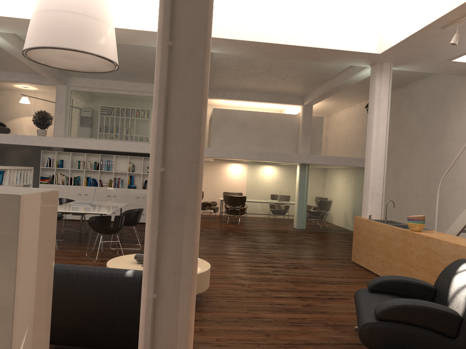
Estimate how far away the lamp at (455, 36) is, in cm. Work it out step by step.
Endpoints: (458, 24), (450, 44)
True size ≈ 37.2 cm
Apparent size = √((458 - 450)² + (44 - 24)²) = 22 px
Focal length ≈ 400 px
Depth = focal length · true size / apparent size = 400 · 37.2 / 22 = 676.4 cm
